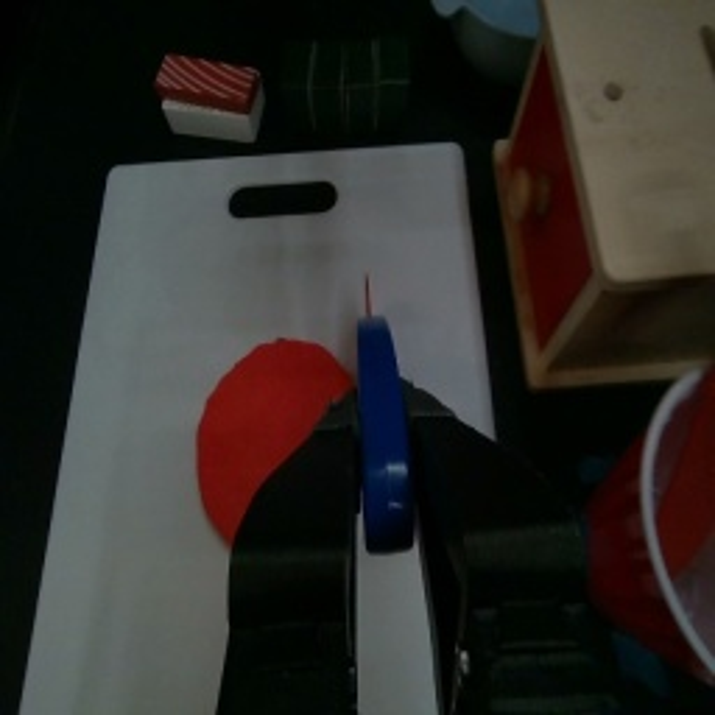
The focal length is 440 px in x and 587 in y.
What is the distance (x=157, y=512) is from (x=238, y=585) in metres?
0.22

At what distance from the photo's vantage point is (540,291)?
26.4cm

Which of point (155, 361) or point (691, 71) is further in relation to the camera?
point (155, 361)

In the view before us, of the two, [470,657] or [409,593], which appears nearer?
[470,657]

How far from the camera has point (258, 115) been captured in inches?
12.90

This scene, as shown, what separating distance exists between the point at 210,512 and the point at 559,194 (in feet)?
0.77

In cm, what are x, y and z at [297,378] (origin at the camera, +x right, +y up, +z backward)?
(-3.7, -0.5, -27.2)

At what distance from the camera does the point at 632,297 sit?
20.0cm

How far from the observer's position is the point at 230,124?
0.32 m

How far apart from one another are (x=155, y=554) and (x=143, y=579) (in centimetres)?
1.2

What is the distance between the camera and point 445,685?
10.3cm

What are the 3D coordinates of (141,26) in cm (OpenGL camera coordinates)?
(-18.6, 22.0, -37.4)

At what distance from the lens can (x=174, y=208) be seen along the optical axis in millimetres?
320

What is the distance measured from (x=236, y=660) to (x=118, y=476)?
0.24 metres

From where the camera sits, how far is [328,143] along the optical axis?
33.0 centimetres

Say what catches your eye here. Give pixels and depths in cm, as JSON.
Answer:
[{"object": "white cutting board", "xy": [196, 308], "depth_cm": 29.8}]

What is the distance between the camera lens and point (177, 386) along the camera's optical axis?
11.19 inches

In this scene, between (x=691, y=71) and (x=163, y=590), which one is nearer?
(x=691, y=71)
